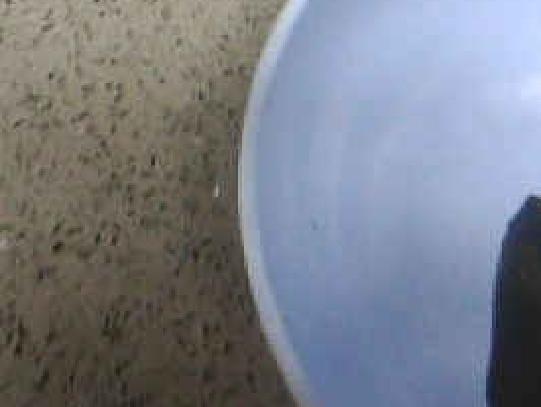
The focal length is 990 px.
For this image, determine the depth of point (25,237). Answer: Depth: 0.218 meters.
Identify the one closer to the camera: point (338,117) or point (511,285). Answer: The nearer one is point (511,285).
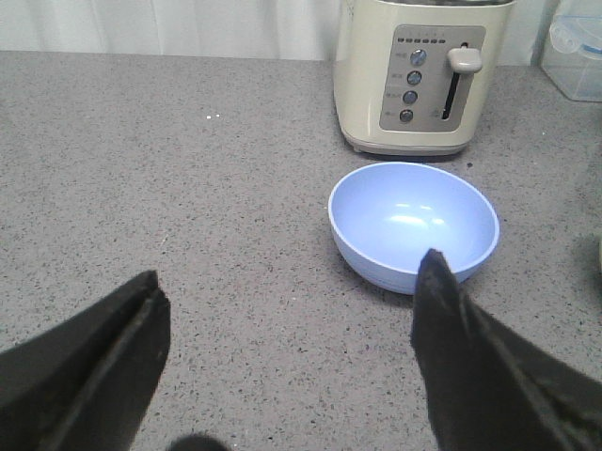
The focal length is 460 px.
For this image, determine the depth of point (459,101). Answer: Depth: 0.463 meters.
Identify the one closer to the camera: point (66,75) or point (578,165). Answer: The nearer one is point (578,165).
